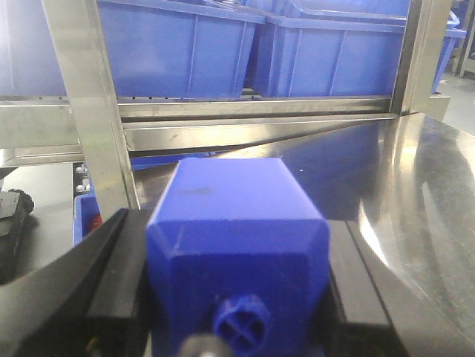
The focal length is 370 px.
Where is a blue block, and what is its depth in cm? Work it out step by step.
Location: (238, 236)
Edges: (148, 257), (328, 257)
Span in pixels = 328 − 148 = 180 px
Real span ≈ 4.0 cm
Distance from the camera = focal length × real span / span in pixels = 370 × 4.0 / 180 = 8.2 cm
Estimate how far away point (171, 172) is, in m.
0.593
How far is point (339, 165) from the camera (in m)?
0.605
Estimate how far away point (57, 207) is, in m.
1.866
